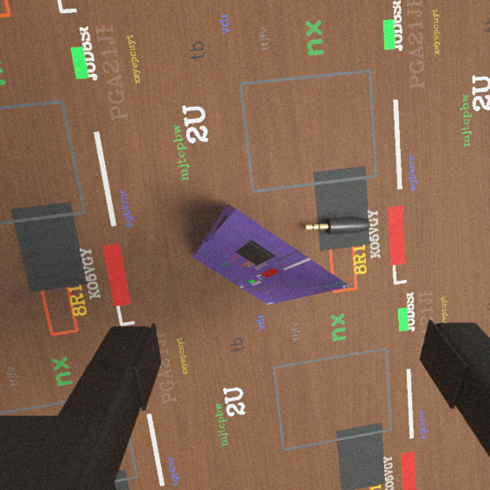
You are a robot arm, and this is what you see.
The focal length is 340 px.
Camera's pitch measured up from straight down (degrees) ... 10
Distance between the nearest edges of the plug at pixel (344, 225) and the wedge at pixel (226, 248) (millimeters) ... 13
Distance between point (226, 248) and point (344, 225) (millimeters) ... 75
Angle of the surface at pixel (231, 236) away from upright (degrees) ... 28
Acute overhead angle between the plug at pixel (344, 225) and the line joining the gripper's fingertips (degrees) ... 1
